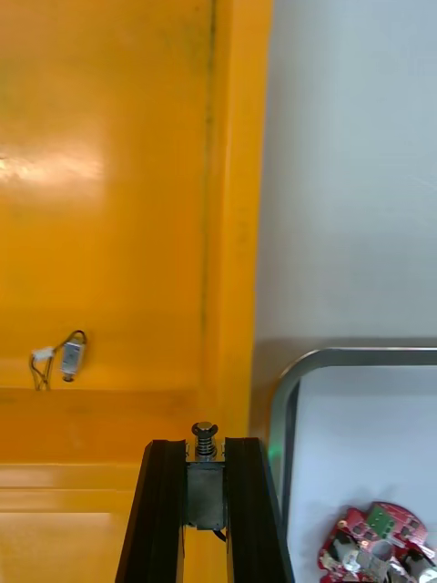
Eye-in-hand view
How much farther off is the point at (339,469) than the point at (37,487)?
A: 4 centimeters B: 8 centimeters C: 5 centimeters

B

Would you say the point at (102,449) or the point at (395,156) is farther from the camera?
A: the point at (395,156) B: the point at (102,449)

A

The point at (169,186) closer than the point at (389,393)?
A: No B: Yes

B

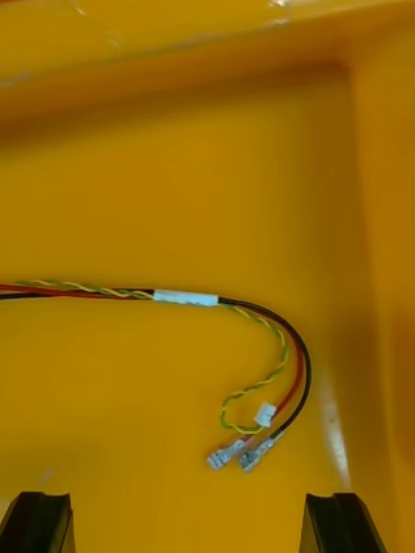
How much farther off is the point at (337,471) than the point at (347,121)?
A: 2 centimeters B: 4 centimeters

B

Would you say the point at (286,51) or the point at (308,70) is farther from the camera?
A: the point at (286,51) B: the point at (308,70)

B

